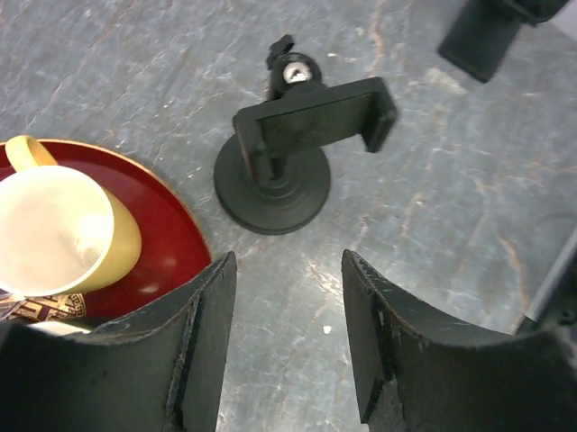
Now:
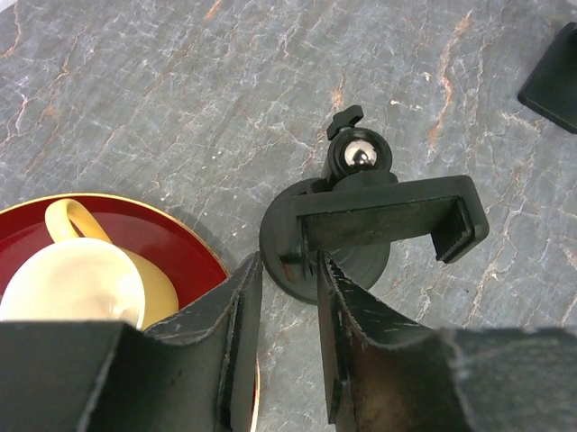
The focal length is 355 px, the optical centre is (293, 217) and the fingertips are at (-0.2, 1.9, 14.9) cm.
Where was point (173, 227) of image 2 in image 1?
[131, 169]
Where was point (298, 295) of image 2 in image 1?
[253, 226]
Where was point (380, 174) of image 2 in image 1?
[315, 83]
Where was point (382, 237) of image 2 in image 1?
[323, 138]
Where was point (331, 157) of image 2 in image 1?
[273, 78]
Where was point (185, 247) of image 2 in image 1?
[144, 188]
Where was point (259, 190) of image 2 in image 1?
[210, 136]
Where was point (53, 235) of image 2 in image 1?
[16, 165]
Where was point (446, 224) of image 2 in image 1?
[369, 121]
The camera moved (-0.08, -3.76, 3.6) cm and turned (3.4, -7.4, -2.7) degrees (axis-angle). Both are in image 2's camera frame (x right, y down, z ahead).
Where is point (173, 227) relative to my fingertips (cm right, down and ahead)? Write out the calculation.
Match in image 1: (131, 169)
Lens distortion: small
Without the rotation = (131, 169) rotated by (-3.4, 7.4, 2.7) degrees = (186, 186)
Shift in y = 186 − 227 = -41 px
Pixels from centre = 186 − 217 = -31 px
Depth = (focal length × move down − pixels from centre × move ahead) ÷ shift = (355 × (-3.76) − (-31) × 3.6) ÷ (-41) = (-1334.8 − (-111.6)) ÷ (-41) = -1223.2 ÷ (-41) = 29.8 cm
Right of the camera = (x − centre x) × depth ÷ focal length = (173 − 293) × 29.8 ÷ 355 = -10.1 cm
Down from the camera = (y − centre y) × depth ÷ focal length = (227 − 217) × 29.8 ÷ 355 = 0.8 cm
Offset = (right, down, depth) − fingertips = (-10.1, 0.8, 29.8) − (-0.2, 1.9, 14.9) = (-9.9, -1.1, 14.9) cm
Would closing now pinch that exact spot? no
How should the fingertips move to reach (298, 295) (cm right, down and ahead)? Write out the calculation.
Match in image 1: (253, 226)
Lens distortion: small
Without the rotation = (253, 226) rotated by (-3.4, 7.4, 2.7) degrees = (298, 246)
Shift in y = 246 − 295 = -49 px
Pixels from centre = 246 − 217 = 29 px
Depth = (focal length × move down − pixels from centre × move ahead) ÷ shift = (355 × (-3.76) − 29 × 3.6) ÷ (-49) = (-1334.8 − 104.4) ÷ (-49) = -1439.2 ÷ (-49) = 29.4 cm
Right of the camera = (x − centre x) × depth ÷ focal length = (298 − 293) × 29.4 ÷ 355 = 0.4 cm
Down from the camera = (y − centre y) × depth ÷ focal length = (295 − 217) × 29.4 ÷ 355 = 6.5 cm
Offset = (right, down, depth) − fingertips = (0.4, 6.5, 29.4) − (-0.2, 1.9, 14.9) = (0.6, 4.6, 14.5) cm
Would closing now pinch that exact spot? no
